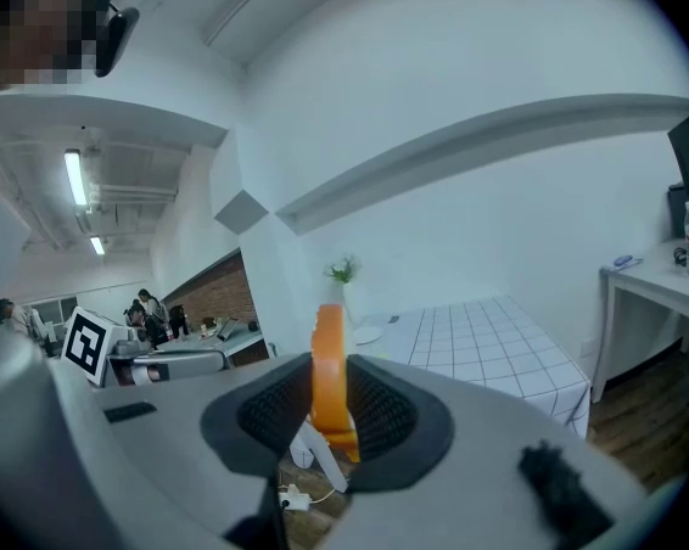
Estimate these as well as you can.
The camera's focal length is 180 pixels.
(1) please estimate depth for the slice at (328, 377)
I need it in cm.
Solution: 10.4
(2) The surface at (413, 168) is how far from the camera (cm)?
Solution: 76.0
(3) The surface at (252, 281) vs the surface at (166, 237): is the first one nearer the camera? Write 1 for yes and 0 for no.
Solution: 1
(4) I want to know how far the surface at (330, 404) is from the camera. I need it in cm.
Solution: 10.1
